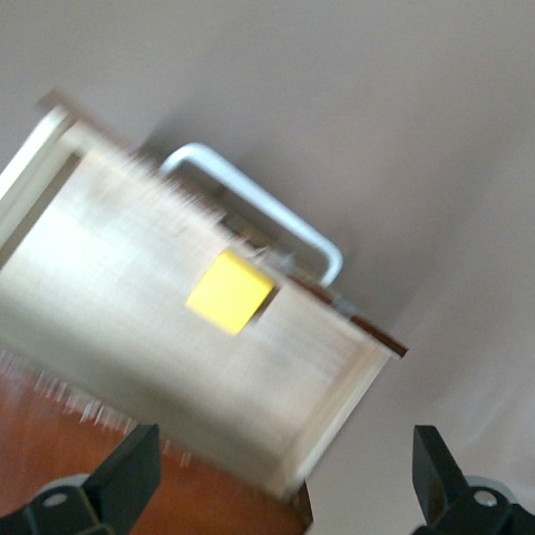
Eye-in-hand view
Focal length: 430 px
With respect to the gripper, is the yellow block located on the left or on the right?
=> Left
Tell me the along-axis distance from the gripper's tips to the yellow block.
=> Approx. 189 mm
